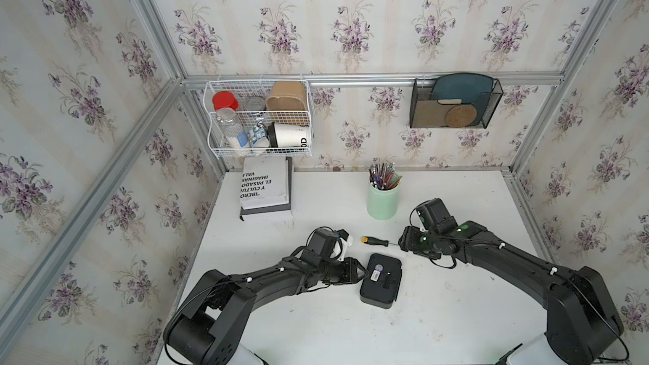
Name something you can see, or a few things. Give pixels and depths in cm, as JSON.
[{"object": "white wire basket", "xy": [258, 118], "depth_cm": 95.3}, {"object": "clear plastic bottle", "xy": [229, 124], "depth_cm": 87.4}, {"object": "teal folder", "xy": [473, 89], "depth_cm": 96.0}, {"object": "grey book underneath", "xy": [271, 208], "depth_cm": 105.9}, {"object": "white book", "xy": [265, 182], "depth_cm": 107.4}, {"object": "red lidded jar", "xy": [221, 99], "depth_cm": 93.9}]
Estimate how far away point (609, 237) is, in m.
0.836
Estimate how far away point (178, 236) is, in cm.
98.2
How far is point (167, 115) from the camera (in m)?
0.857
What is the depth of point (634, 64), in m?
0.757
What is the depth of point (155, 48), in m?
0.858
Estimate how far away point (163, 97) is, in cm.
87.0
